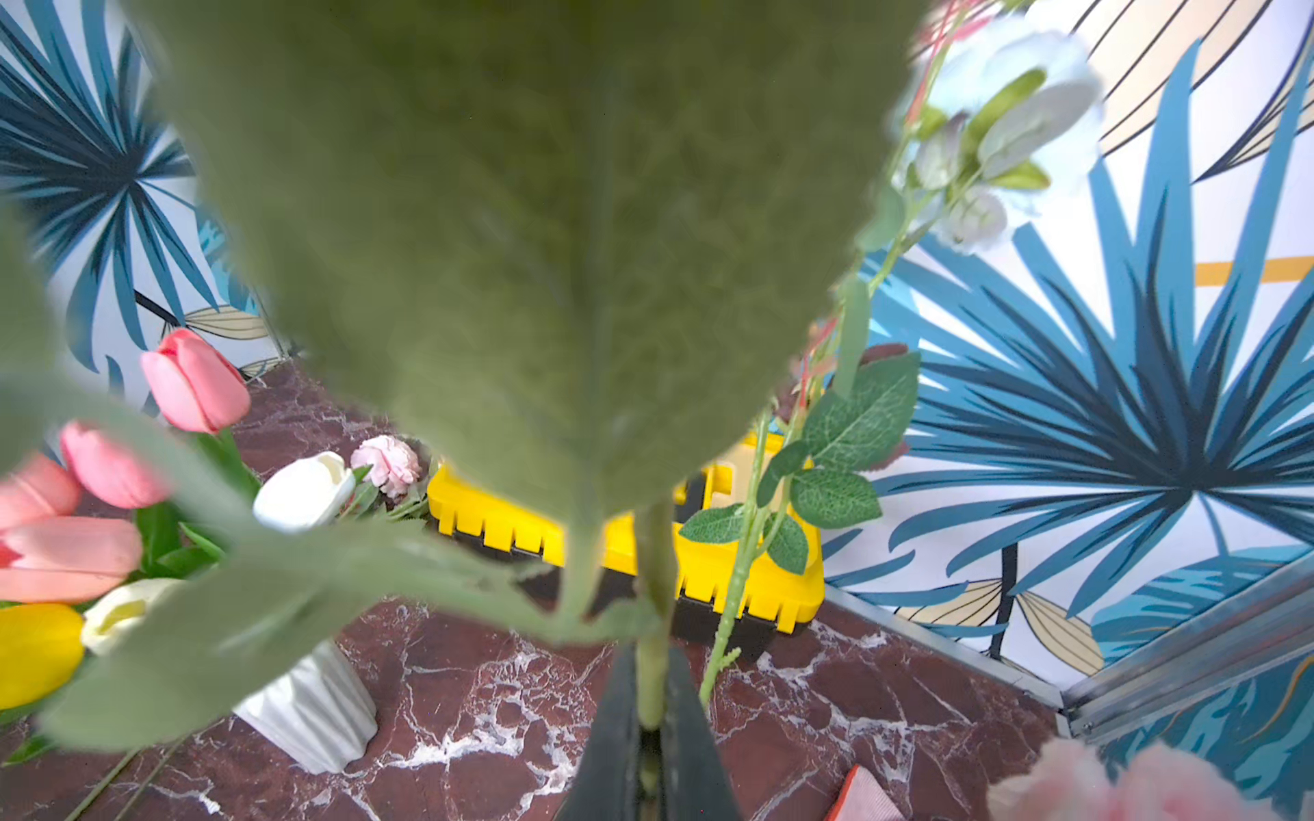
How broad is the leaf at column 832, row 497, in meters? 0.038 meters
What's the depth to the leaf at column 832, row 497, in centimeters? 20.5 centimeters
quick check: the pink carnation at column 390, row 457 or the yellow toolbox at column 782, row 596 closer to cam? the yellow toolbox
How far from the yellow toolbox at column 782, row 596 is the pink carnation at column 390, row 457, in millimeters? 456 millimeters
